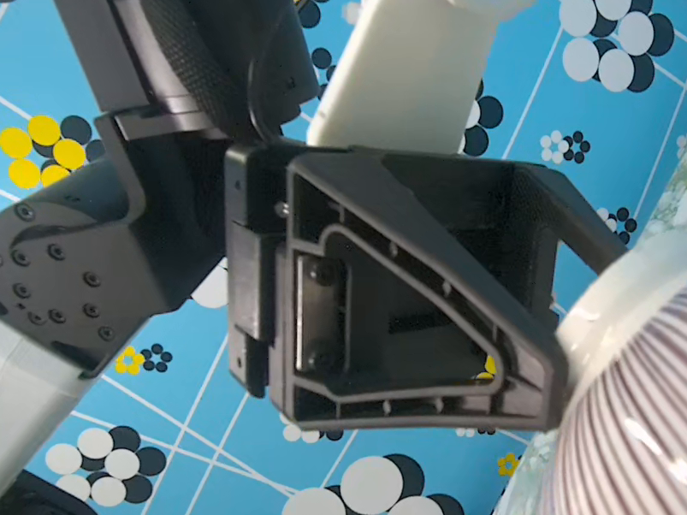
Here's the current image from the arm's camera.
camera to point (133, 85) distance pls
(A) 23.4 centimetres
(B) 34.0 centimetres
(A) 23.4 centimetres
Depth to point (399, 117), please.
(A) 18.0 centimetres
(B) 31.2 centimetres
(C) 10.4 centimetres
(A) 18.0 centimetres
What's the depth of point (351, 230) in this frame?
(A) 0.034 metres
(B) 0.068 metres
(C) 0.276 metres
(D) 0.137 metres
(D) 0.137 metres
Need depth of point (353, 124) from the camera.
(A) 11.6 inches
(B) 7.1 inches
(B) 7.1 inches
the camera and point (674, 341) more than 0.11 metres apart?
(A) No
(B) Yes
(A) No
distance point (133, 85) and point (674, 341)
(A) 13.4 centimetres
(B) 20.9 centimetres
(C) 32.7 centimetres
(B) 20.9 centimetres
